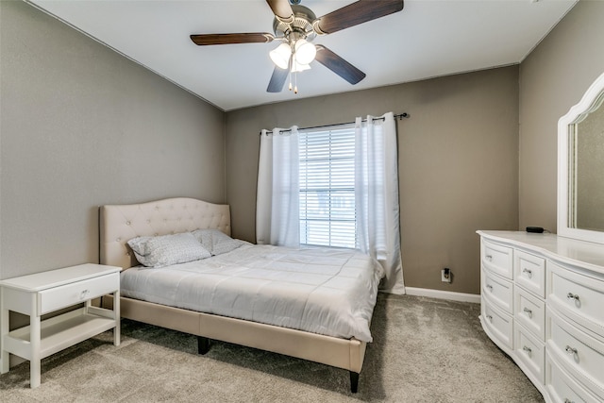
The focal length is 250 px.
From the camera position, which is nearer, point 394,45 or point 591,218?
point 591,218

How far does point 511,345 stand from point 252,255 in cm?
234

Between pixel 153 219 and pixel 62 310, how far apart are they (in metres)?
1.01

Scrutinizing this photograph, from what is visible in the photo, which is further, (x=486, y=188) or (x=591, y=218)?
(x=486, y=188)

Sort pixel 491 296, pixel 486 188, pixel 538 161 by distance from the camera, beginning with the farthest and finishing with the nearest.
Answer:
pixel 486 188, pixel 538 161, pixel 491 296

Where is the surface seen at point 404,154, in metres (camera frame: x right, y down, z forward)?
(1.26, -0.58, 3.08)

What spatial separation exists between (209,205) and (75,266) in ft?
5.30

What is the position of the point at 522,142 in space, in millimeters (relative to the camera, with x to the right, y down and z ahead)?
(2299, -620, 2604)

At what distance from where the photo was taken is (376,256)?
3.10 meters

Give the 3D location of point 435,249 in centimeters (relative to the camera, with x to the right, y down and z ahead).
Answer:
(158, 57, 296)

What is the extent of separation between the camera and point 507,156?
269cm

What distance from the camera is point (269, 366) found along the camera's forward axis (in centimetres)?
174

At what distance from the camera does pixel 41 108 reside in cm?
190

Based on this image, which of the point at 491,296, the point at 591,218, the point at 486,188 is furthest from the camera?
the point at 486,188

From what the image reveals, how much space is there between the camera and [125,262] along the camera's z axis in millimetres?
2371

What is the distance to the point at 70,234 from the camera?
81.0 inches

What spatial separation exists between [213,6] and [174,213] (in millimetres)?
2099

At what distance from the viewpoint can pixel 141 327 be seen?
2.31 m

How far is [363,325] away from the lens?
1487 millimetres

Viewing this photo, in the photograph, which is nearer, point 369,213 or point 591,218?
point 591,218

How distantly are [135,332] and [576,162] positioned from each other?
379 cm

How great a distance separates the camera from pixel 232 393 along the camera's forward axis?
1495 millimetres

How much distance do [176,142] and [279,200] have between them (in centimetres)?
151
